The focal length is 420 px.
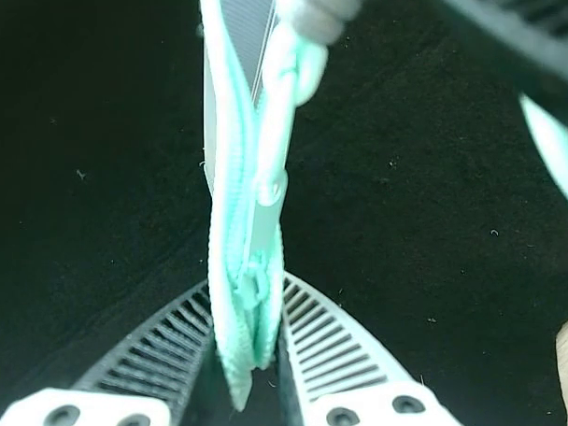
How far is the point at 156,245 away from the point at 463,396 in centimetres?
23.3

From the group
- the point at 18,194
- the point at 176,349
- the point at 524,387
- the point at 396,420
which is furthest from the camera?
the point at 18,194

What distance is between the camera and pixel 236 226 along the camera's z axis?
103mm

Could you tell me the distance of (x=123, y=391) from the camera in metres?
0.083

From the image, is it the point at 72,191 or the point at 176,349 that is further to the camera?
the point at 72,191

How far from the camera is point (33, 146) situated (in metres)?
0.344

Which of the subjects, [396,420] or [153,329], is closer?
[396,420]

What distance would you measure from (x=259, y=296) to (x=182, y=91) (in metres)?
0.258

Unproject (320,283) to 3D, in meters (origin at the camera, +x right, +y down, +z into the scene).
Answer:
(0.026, 0.049, 0.291)

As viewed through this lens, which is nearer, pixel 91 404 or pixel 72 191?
pixel 91 404

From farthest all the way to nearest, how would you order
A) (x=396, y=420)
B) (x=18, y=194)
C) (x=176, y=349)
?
1. (x=18, y=194)
2. (x=176, y=349)
3. (x=396, y=420)

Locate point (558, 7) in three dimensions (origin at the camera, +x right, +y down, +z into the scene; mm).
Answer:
(48, -36, 72)

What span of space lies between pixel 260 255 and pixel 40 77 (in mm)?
336

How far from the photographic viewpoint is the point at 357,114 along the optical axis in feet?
0.985

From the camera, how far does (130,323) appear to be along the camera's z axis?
12.30 inches

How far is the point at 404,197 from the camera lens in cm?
28.8

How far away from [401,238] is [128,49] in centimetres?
25.7

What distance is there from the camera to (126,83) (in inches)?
13.23

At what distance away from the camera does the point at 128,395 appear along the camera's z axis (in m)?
0.081

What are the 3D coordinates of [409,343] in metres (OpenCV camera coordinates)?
(0.082, 0.085, 0.277)

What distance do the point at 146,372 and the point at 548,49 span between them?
0.098m

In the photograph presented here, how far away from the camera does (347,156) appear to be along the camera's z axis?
29.8cm

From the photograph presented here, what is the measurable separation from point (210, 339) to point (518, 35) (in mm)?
90
